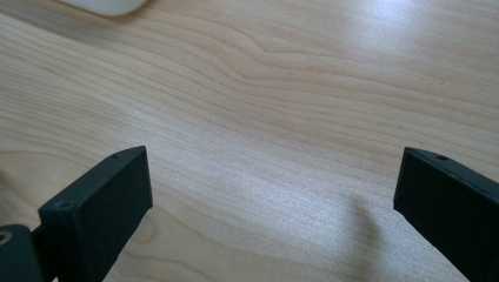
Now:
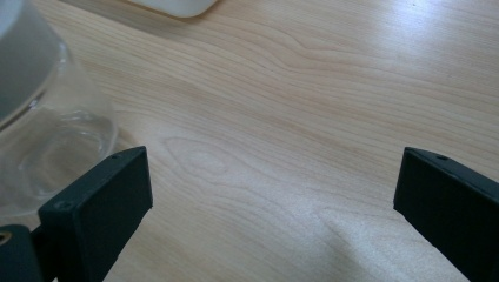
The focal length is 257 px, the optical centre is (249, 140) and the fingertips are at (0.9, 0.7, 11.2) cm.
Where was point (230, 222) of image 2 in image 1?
out of view
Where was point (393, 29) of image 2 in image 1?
[373, 23]
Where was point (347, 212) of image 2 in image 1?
out of view
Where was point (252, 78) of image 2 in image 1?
[196, 95]
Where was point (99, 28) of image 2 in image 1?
[1, 32]
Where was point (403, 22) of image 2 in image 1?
[384, 14]
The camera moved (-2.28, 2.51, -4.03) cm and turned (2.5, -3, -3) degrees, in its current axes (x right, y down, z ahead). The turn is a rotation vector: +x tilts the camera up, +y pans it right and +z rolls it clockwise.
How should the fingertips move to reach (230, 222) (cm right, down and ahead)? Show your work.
In image 1: out of view, so can't triangulate
Depth ≈ 13.1 cm
Right of the camera = (x - centre x) · depth / focal length = (230 - 249) · 13.1 / 257 = -1.0 cm
Down from the camera = (y - centre y) · depth / focal length = (222 - 140) · 13.1 / 257 = 4.2 cm
Offset = (right, down, depth) - fingertips = (-1.0, 4.2, 13.1) - (0.9, 0.7, 11.2) = (-1.9, 3.5, 1.9) cm
If I closed now, would that point be between the fingertips? no
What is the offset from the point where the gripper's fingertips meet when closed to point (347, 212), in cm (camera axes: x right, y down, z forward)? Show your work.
In image 1: out of view, so can't triangulate
Depth ≈ 13.1 cm
Right of the camera = (x - centre x) · depth / focal length = (347 - 249) · 13.1 / 257 = 5.0 cm
Down from the camera = (y - centre y) · depth / focal length = (212 - 140) · 13.1 / 257 = 3.7 cm
Offset = (right, down, depth) - fingertips = (5.0, 3.7, 13.1) - (0.9, 0.7, 11.2) = (4.1, 3.0, 1.9) cm
If I closed now, would that point be between the fingertips? no
